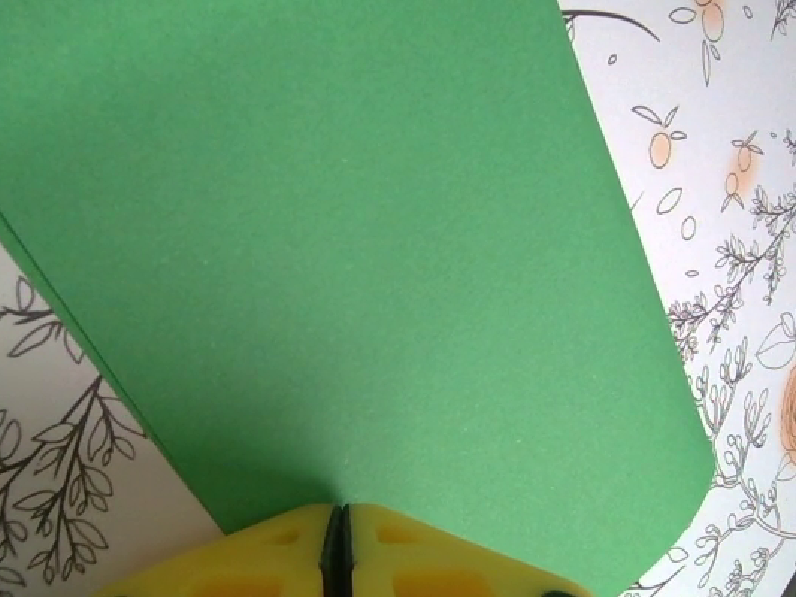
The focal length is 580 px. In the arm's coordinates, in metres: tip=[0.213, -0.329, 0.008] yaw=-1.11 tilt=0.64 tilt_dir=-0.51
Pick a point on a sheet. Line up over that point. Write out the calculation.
Sheet: at (318, 230)
Going straight down, the gripper lands at: (334, 533)
Offset right in the image: about -0.002 m
Offset up in the image: about 0.048 m
Image right, in the arm's axes = (cos(yaw), sin(yaw)) = (cos(-1.11), sin(-1.11)) = (0.445, -0.896)
Image up, in the arm's axes = (-sin(yaw), cos(yaw)) = (0.896, 0.445)
Move = offset right * image right + offset up * image up = -0.002 * (0.445, -0.896) + 0.048 * (0.896, 0.445) = (0.042, 0.023) m
Goal = tip + move = (0.213, -0.329) + (0.042, 0.023) = (0.255, -0.306) m
Length of the move = sqrt(0.042^2 + 0.023^2) = 0.048 m
Already lined up (within 0.02 m)? 0.048 >= 0.02, so no
